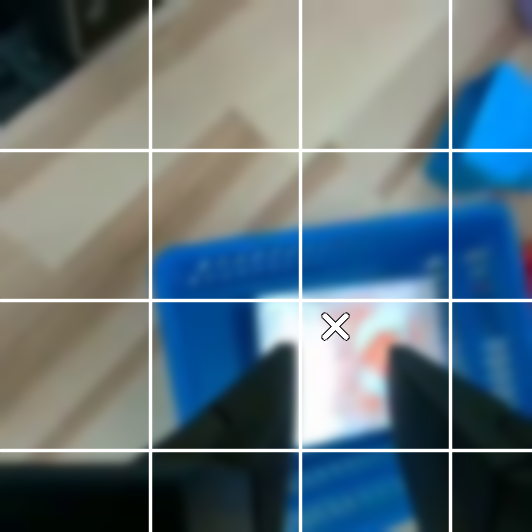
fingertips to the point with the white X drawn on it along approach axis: 4 inches.
